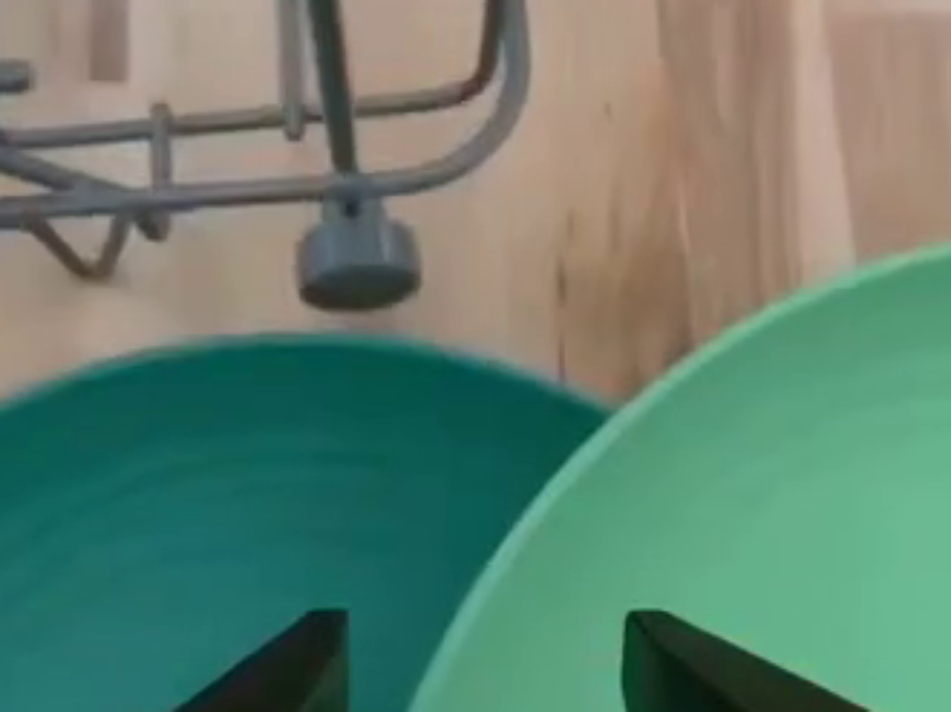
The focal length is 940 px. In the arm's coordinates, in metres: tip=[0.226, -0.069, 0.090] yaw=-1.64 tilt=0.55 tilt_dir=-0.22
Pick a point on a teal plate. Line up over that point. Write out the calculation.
Teal plate: pixel (234, 482)
Going straight down, the gripper lands at: (411, 667)
Error right in the picture: about -0.040 m
Error up in the picture: about 0.040 m
Picture right, in the arm's axes = (cos(yaw), sin(yaw)) = (cos(-1.64), sin(-1.64)) = (-0.069, -0.998)
Picture up, in the arm's axes = (-sin(yaw), cos(yaw)) = (0.998, -0.069)
Move = error right * picture right + error up * picture up = -0.040 * (-0.069, -0.998) + 0.040 * (0.998, -0.069) = (0.043, 0.037) m
Goal = tip + move = (0.226, -0.069) + (0.043, 0.037) = (0.269, -0.032) m
Distance to move = sqrt(0.043^2 + 0.037^2) = 0.057 m
Lined up before moving (within 0.02 m)? 0.057 >= 0.02, so no
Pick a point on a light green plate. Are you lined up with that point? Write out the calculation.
Light green plate: pixel (938, 396)
Going straight down, the gripper lands at: (411, 667)
Error right in the picture: about 0.089 m
Error up in the picture: about 0.046 m
Picture right, in the arm's axes = (cos(yaw), sin(yaw)) = (cos(-1.64), sin(-1.64)) = (-0.069, -0.998)
Picture up, in the arm's axes = (-sin(yaw), cos(yaw)) = (0.998, -0.069)
Move = error right * picture right + error up * picture up = 0.089 * (-0.069, -0.998) + 0.046 * (0.998, -0.069) = (0.040, -0.092) m
Goal = tip + move = (0.226, -0.069) + (0.040, -0.092) = (0.266, -0.161) m
Distance to move = sqrt(0.040^2 + (-0.092)^2) = 0.100 m
Lined up (within 0.02 m)? 0.100 >= 0.02, so no
